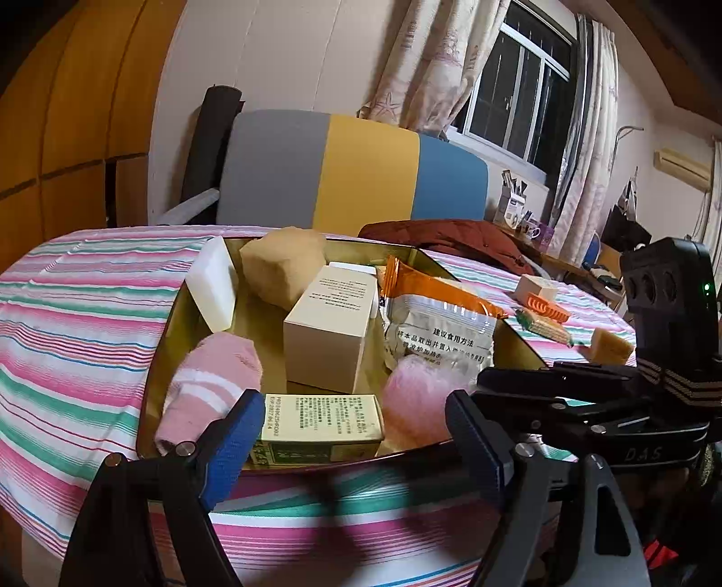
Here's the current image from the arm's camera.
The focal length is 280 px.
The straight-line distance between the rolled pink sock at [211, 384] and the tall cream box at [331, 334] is 0.075m.
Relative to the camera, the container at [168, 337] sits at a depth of 0.143m.
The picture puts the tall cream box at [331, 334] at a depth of 0.164m.
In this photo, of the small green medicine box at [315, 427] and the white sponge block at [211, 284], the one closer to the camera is the small green medicine box.
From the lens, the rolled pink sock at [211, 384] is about 0.122m away.
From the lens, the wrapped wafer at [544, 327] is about 0.346m away.
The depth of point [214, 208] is 0.912m.
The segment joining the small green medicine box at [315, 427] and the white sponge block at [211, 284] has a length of 0.145m.
